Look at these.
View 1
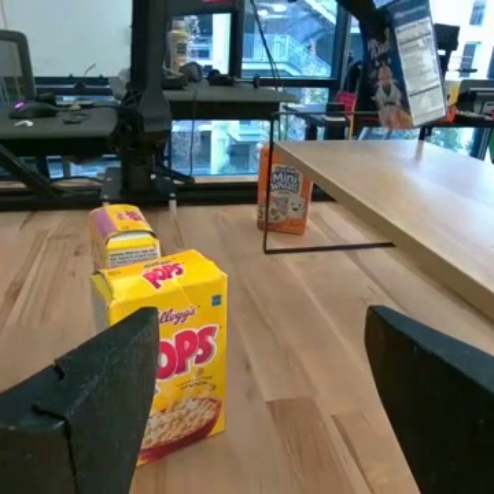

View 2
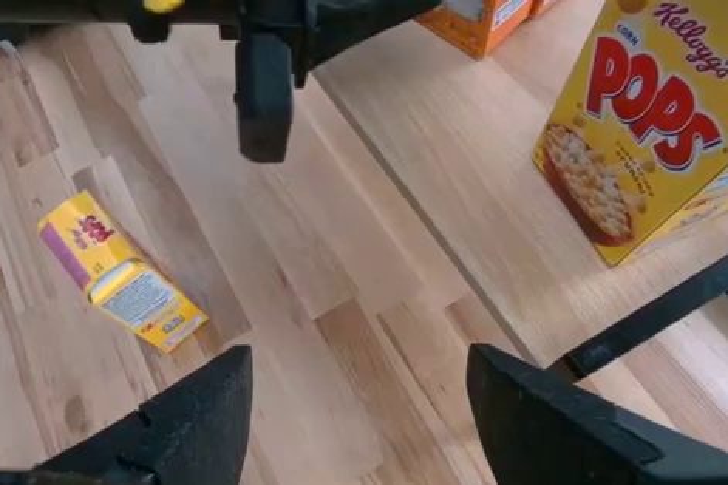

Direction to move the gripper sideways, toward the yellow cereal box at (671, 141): right.
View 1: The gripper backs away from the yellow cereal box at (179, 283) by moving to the right.
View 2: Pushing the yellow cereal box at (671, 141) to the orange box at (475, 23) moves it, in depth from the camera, farther
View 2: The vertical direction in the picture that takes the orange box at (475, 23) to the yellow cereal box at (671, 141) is down.
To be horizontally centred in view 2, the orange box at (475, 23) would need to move left.
